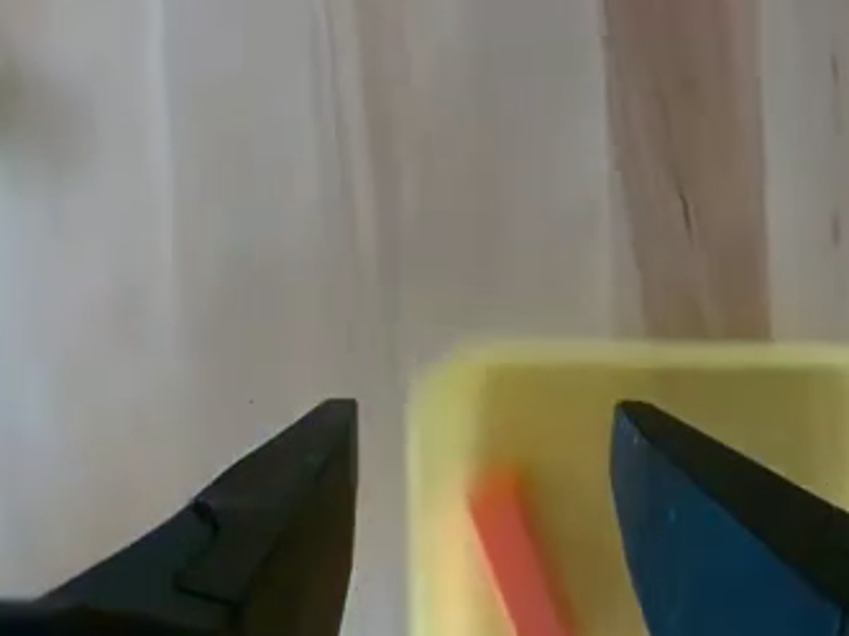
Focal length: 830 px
fingertip distance (the orange block at x=499, y=509) = 13 cm
